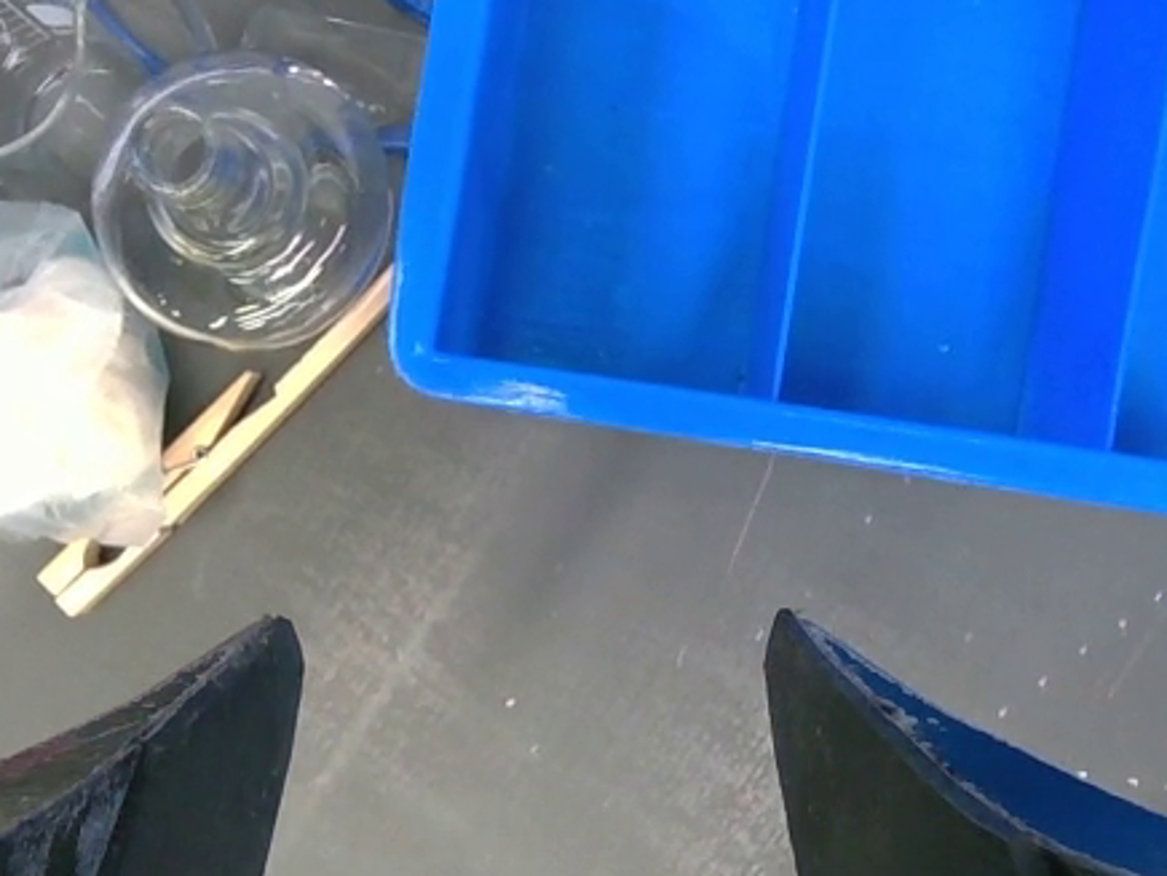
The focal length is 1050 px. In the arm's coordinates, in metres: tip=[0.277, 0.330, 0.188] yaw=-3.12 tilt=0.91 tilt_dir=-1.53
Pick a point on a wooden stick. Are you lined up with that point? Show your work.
Wooden stick: pixel (330, 349)
Where the gripper would land if lowered vertically: (553, 588)
Error right in the image: about -0.066 m
Error up in the image: about 0.069 m
Image right, in the arm's axes = (cos(yaw), sin(yaw)) = (cos(-3.12), sin(-3.12)) = (-1.000, -0.022)
Image up, in the arm's axes = (-sin(yaw), cos(yaw)) = (0.022, -1.000)
Move = error right * image right + error up * image up = -0.066 * (-1.000, -0.022) + 0.069 * (0.022, -1.000) = (0.068, -0.068) m
New position = tip + move = (0.277, 0.330) + (0.068, -0.068) = (0.345, 0.262) m
Length of the move = sqrt(0.068^2 + (-0.068)^2) = 0.096 m
Lined up (within 0.02 m)? 0.096 >= 0.02, so no
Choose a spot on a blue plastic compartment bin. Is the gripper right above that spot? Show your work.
Blue plastic compartment bin: pixel (991, 167)
Where the gripper would land if lowered vertically: (553, 588)
Error right in the image: about 0.131 m
Error up in the image: about 0.126 m
Image right, in the arm's axes = (cos(yaw), sin(yaw)) = (cos(-3.12), sin(-3.12)) = (-1.000, -0.022)
Image up, in the arm's axes = (-sin(yaw), cos(yaw)) = (0.022, -1.000)
Move = error right * image right + error up * image up = 0.131 * (-1.000, -0.022) + 0.126 * (0.022, -1.000) = (-0.128, -0.129) m
New position = tip + move = (0.277, 0.330) + (-0.128, -0.129) = (0.149, 0.201) m
Length of the move = sqrt((-0.128)^2 + (-0.129)^2) = 0.182 m
Lined up (within 0.02 m)? 0.182 >= 0.02, so no
